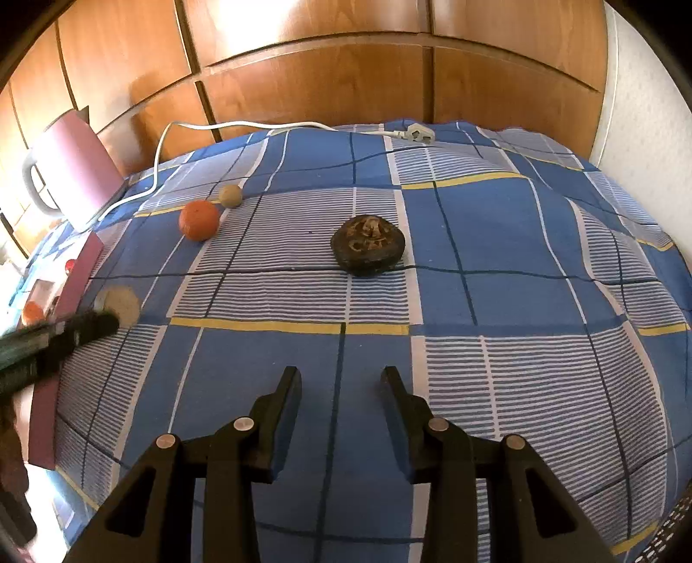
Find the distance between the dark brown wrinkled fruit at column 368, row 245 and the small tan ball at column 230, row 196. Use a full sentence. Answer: distance from the dark brown wrinkled fruit at column 368, row 245 to the small tan ball at column 230, row 196 is roughly 6.6 in
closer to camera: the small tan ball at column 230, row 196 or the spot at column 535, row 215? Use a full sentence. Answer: Of the small tan ball at column 230, row 196 and the spot at column 535, row 215, nearest the camera position is the spot at column 535, row 215.
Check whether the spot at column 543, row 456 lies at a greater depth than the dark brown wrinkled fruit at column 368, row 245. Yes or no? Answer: no
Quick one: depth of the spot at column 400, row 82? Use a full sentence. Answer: Looking through the camera, the spot at column 400, row 82 is about 12.2 in away.
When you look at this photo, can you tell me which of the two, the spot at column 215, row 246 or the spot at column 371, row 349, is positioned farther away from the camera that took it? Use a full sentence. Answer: Comparing the spot at column 371, row 349 and the spot at column 215, row 246, the more distant object is the spot at column 215, row 246.
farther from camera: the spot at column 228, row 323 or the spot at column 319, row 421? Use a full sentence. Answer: For the spot at column 228, row 323 versus the spot at column 319, row 421, the deeper object is the spot at column 228, row 323.
